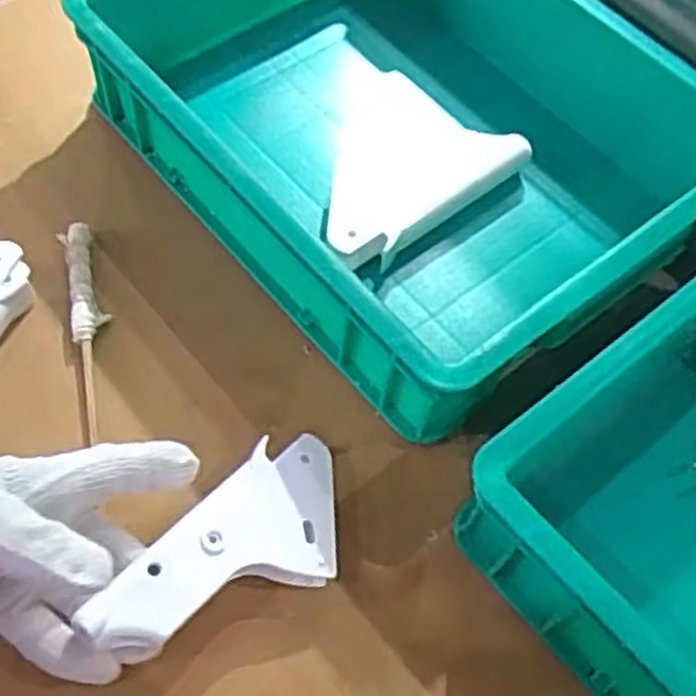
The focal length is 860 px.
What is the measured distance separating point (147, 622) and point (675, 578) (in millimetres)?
264

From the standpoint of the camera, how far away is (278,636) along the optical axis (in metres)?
0.41

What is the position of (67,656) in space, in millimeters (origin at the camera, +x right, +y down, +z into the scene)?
(-124, 136, 365)

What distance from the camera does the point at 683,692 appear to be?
13.16 inches

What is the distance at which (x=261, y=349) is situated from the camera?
47.8cm

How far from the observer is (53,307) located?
1.556 ft

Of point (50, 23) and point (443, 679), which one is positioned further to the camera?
point (50, 23)

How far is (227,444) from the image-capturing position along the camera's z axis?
45.0 centimetres

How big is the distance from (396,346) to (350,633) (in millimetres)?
141

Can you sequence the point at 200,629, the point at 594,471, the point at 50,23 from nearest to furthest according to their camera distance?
the point at 200,629 → the point at 594,471 → the point at 50,23

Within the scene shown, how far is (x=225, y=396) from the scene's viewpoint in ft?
1.52

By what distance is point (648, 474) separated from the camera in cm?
46.3

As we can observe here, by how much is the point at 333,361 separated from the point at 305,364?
16 mm

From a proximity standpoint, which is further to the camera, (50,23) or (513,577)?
(50,23)

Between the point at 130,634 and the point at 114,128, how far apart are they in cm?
32.8

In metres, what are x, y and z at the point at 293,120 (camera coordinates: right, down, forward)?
(-0.037, -0.149, 0.565)

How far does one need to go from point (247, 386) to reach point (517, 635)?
18.8cm

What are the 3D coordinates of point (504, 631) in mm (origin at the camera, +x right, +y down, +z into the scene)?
(74, 136, 412)

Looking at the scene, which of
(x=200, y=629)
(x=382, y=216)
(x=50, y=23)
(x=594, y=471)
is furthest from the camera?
(x=50, y=23)

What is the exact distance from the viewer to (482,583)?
423mm

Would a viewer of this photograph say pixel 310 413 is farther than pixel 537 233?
No

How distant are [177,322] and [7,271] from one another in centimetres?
10.1

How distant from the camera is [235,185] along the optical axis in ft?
1.45
